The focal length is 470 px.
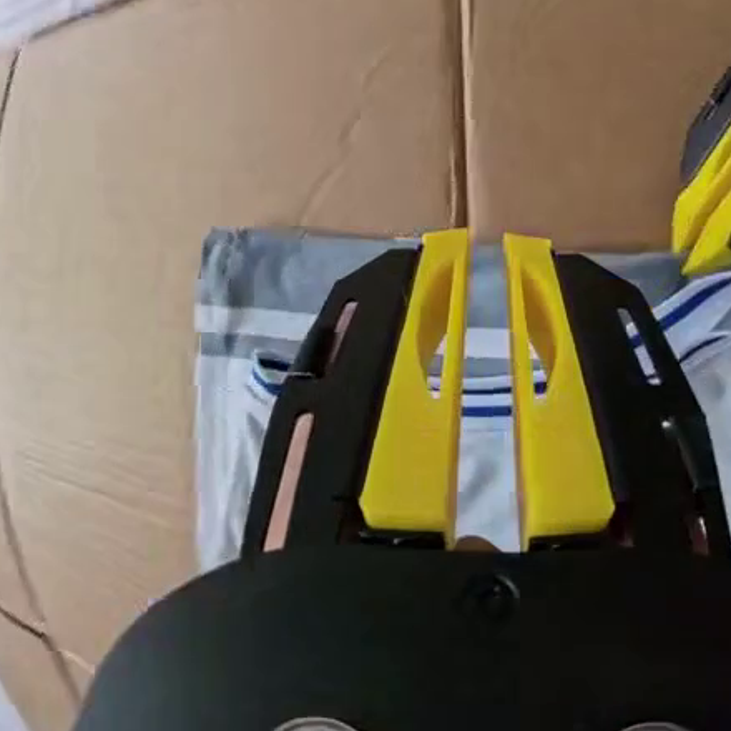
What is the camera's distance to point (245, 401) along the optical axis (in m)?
0.344

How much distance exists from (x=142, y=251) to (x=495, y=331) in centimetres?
29.9

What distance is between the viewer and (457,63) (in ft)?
0.923

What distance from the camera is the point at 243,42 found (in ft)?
1.076

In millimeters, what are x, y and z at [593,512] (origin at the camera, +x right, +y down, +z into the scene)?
(33, 24, 65)

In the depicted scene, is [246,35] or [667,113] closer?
[667,113]

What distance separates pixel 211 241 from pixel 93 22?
1.065 ft

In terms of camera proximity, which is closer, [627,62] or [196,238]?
[627,62]

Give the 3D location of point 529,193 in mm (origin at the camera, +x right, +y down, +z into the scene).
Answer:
(107, -112, 281)

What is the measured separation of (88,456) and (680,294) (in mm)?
513

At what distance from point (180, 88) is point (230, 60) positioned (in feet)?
0.177

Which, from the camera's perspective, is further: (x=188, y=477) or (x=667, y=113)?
(x=188, y=477)

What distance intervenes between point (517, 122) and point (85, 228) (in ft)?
1.301

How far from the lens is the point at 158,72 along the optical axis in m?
0.358

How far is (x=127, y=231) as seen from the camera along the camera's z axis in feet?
1.255

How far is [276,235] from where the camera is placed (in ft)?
1.092

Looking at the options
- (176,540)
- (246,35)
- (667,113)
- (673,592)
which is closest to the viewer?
(673,592)

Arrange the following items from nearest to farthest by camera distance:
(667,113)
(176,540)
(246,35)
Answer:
(667,113)
(246,35)
(176,540)

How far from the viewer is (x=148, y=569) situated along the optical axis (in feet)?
1.402

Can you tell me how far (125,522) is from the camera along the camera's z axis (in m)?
0.427

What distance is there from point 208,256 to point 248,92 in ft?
0.443

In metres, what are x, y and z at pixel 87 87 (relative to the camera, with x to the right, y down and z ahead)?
(-0.306, -0.256, 0.390)

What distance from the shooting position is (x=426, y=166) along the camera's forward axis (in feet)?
0.979
